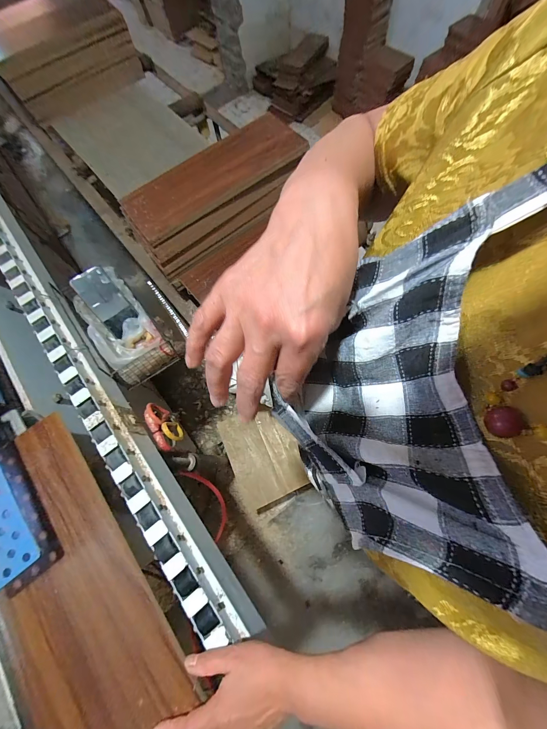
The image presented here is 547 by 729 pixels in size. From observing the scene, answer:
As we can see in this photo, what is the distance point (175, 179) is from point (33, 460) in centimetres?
66.0

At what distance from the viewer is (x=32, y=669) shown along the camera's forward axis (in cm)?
32.3

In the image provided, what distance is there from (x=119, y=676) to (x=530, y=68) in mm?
648

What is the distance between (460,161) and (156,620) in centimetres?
55.3

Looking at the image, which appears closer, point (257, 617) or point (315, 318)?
point (315, 318)

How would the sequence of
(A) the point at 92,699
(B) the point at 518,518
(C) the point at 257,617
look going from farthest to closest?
(C) the point at 257,617 > (A) the point at 92,699 > (B) the point at 518,518

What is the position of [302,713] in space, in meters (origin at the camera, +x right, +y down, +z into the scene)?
(0.030, 0.359, 0.279)

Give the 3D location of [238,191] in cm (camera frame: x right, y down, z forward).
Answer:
(-8.5, -42.3, 66.2)

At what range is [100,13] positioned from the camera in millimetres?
872

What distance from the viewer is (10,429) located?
43.3cm

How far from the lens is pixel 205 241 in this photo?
71.0 cm

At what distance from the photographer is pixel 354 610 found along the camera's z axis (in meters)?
1.049

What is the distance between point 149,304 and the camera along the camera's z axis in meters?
1.556

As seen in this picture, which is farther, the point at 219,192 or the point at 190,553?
the point at 219,192

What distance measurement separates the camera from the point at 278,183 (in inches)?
28.93

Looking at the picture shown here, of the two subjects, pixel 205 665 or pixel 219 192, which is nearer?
pixel 205 665

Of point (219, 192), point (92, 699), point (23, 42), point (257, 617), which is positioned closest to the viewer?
point (92, 699)

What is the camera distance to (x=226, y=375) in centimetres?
17.9

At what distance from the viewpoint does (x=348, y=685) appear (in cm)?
26.6

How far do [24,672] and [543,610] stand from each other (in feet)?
1.736

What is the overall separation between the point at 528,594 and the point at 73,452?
50.9cm

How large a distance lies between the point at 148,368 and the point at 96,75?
123.0 centimetres

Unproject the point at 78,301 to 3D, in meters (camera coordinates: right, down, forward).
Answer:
(-0.449, -0.144, 0.622)
